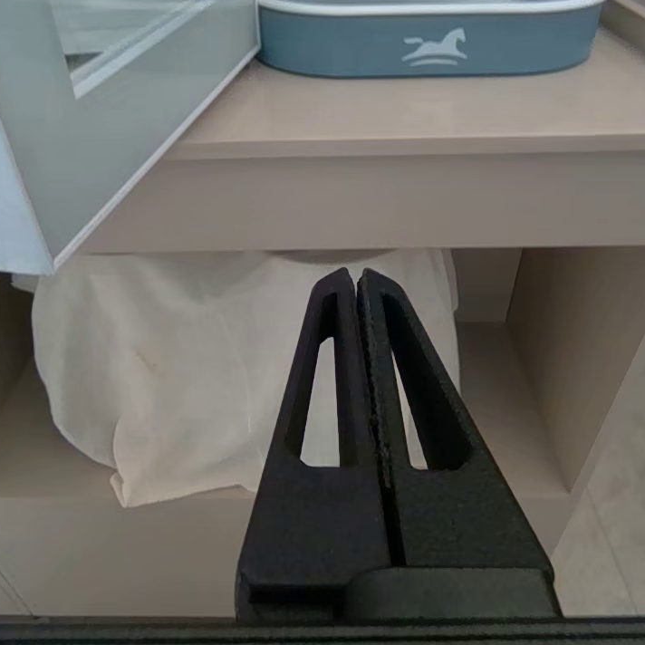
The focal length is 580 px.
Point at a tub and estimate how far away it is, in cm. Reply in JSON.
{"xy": [335, 34], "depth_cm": 50.5}
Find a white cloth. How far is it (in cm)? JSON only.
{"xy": [166, 331], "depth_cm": 69.5}
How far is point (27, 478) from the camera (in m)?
0.800
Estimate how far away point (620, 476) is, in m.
1.238
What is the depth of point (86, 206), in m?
0.293
